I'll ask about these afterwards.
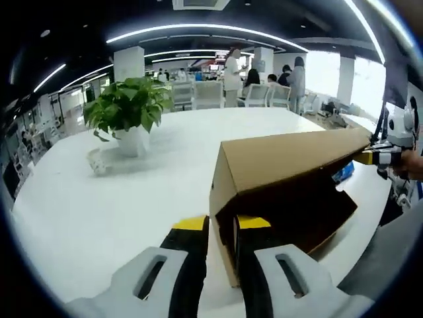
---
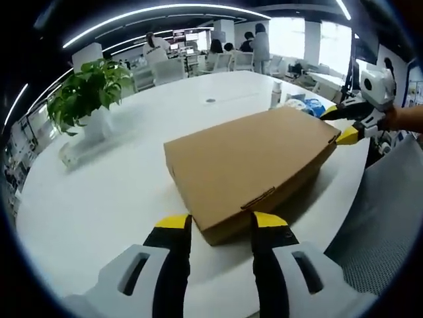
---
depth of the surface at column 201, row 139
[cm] about 20 cm
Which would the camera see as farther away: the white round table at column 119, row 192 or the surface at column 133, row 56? the surface at column 133, row 56
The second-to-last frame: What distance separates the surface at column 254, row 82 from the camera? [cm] about 226 cm
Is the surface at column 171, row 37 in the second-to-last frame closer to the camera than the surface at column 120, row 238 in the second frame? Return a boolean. false
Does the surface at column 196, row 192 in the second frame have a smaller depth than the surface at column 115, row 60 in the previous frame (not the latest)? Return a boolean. true
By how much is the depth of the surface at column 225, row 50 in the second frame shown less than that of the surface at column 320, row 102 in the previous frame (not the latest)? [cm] 82 cm
